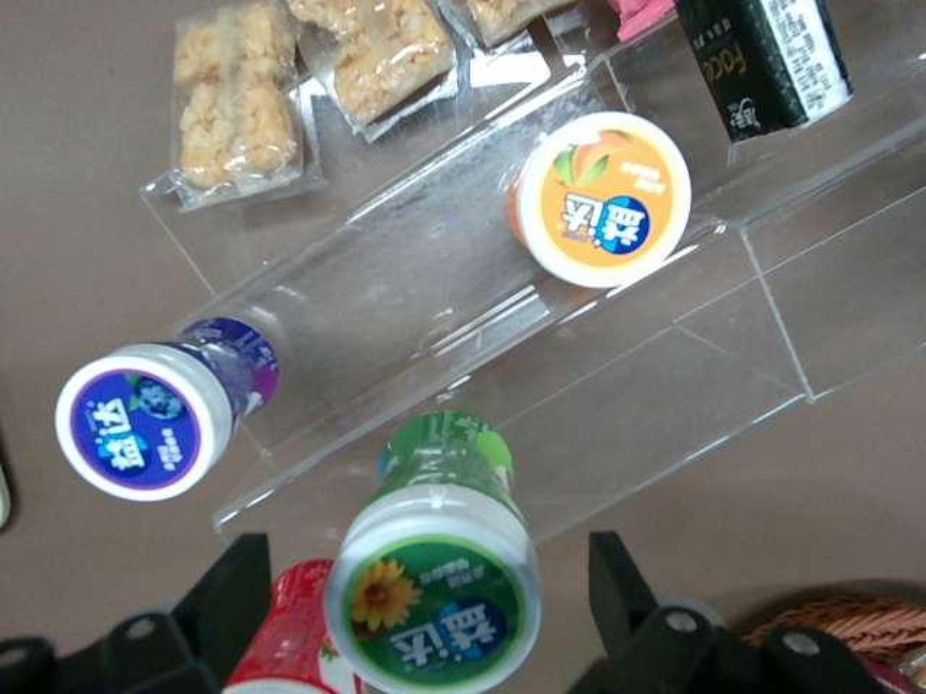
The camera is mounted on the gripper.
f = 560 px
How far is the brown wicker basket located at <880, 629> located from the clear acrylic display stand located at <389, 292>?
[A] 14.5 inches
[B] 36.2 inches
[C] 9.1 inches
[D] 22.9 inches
[A]
